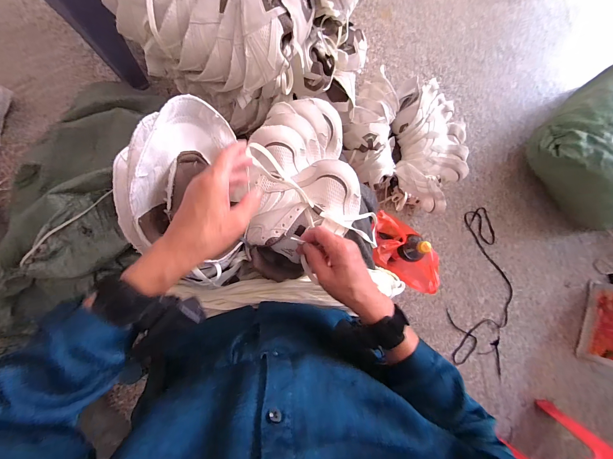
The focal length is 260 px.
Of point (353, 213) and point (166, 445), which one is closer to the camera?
point (166, 445)

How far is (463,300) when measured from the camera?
2.927 feet

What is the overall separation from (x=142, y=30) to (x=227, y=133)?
0.963ft

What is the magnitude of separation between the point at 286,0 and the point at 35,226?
29.13 inches

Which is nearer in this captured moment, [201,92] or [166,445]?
[166,445]

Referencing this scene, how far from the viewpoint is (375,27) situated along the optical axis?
3.148 feet

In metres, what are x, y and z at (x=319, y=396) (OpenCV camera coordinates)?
(0.012, 0.160, 0.251)

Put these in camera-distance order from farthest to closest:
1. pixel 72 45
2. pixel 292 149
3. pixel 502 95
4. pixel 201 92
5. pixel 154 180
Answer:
pixel 502 95
pixel 72 45
pixel 201 92
pixel 292 149
pixel 154 180

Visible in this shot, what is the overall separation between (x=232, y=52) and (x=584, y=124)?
3.224 feet

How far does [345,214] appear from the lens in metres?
0.41

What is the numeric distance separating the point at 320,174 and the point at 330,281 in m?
0.16

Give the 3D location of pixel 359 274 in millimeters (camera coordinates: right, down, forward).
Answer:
(66, 57, 327)

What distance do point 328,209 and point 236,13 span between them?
1.100 feet

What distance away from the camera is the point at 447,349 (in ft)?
2.88

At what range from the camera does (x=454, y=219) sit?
0.90m

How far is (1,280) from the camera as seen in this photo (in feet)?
2.00

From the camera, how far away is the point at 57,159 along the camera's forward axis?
65.2 centimetres

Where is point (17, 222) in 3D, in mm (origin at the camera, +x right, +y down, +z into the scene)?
(-682, -16, 615)

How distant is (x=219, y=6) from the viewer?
16.11 inches

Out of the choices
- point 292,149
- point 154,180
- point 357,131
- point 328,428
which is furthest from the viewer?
point 357,131

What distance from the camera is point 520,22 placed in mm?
1007

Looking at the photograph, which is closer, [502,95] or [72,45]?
[72,45]

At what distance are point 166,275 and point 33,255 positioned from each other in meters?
0.62
